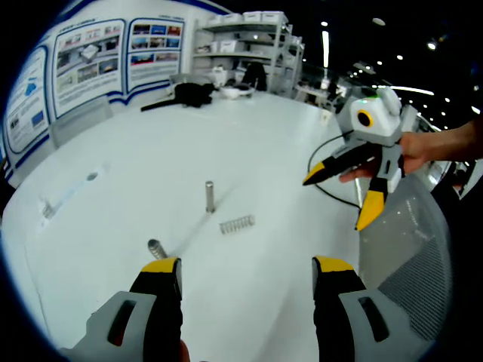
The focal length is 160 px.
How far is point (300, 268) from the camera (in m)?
0.195
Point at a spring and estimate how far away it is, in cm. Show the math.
Position in the image: (234, 225)
Endpoints: (220, 229), (254, 219)
Apparent span = √((254 − 220)² + (229 − 219)²) = 35 px
Actual span ≈ 5.6 cm
Distance = focal length × actual span ÷ apparent span = 160 × 5.6 ÷ 35 = 25.6 cm
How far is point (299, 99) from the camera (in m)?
4.251
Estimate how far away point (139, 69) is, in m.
1.326
